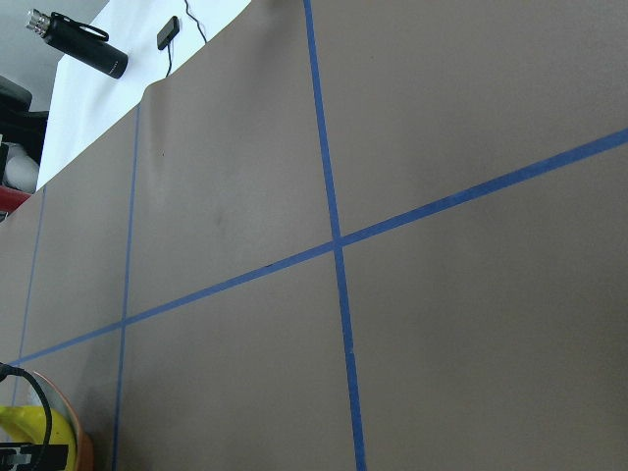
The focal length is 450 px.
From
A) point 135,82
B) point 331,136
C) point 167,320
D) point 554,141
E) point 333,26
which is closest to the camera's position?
point 554,141

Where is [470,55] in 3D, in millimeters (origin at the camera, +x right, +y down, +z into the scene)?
(137, -156, 396)

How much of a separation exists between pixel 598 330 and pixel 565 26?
0.755 ft

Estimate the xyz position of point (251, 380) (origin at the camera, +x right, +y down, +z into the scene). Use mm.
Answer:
(-66, 154, 475)

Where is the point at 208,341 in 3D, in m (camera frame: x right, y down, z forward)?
(-0.125, 0.128, 0.535)

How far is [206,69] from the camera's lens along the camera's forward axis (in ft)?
2.254

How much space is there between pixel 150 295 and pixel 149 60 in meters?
0.664

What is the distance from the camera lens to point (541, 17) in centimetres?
36.2

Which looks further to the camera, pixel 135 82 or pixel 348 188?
pixel 135 82

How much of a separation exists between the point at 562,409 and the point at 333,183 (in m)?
0.280

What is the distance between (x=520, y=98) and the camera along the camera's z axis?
14.08 inches

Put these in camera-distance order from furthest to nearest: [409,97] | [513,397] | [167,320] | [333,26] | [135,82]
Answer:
1. [135,82]
2. [167,320]
3. [333,26]
4. [409,97]
5. [513,397]

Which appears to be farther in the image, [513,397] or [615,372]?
[513,397]

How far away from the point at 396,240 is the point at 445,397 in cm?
13.4

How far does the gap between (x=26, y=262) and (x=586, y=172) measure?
3.598 ft

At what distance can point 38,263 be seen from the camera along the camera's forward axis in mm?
959

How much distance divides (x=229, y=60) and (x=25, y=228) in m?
0.742

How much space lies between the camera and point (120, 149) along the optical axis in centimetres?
82.5

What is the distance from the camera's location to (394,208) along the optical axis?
410 millimetres

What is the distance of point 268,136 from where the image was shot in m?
0.553

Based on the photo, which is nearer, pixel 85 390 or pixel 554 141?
pixel 554 141

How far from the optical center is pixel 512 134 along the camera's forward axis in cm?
35.5

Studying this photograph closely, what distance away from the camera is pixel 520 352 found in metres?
0.315
